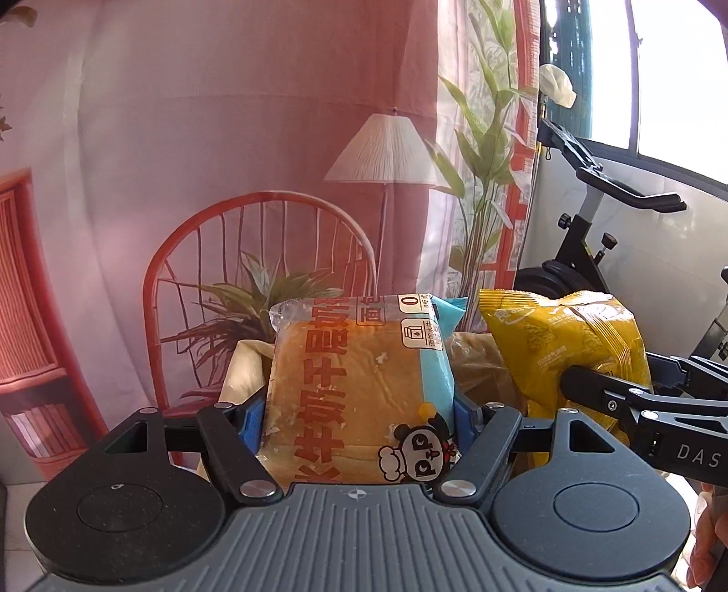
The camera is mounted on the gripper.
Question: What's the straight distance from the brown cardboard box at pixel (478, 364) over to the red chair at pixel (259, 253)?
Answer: That's roughly 34.2 cm.

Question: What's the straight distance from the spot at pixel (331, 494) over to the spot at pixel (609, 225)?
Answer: That's roughly 142.2 cm.

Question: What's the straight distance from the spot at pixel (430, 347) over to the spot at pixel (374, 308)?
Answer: That's roughly 3.0 cm.

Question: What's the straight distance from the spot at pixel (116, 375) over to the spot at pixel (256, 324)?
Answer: That's roughly 24.9 cm.

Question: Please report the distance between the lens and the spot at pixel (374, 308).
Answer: About 14.9 cm.

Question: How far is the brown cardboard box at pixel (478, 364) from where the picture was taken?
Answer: Somewhere near 30.8 cm.

